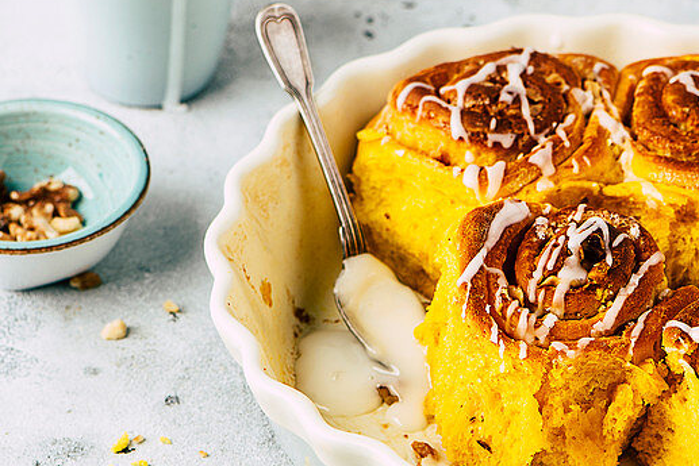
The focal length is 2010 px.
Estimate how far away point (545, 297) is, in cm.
68.0
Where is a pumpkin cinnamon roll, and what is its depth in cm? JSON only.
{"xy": [540, 339], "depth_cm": 67.2}
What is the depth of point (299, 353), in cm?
74.3
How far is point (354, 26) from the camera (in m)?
0.916
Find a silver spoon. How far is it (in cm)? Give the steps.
Location: (302, 93)
Opposite edges: (275, 4), (386, 373)
Apparent size = √((386 − 275)² + (373 − 4)²) = 385 px
True size ≈ 14.5 cm
Depth = focal length × true size ÷ apparent size = 2010 × 14.5 ÷ 385 = 75.7 cm
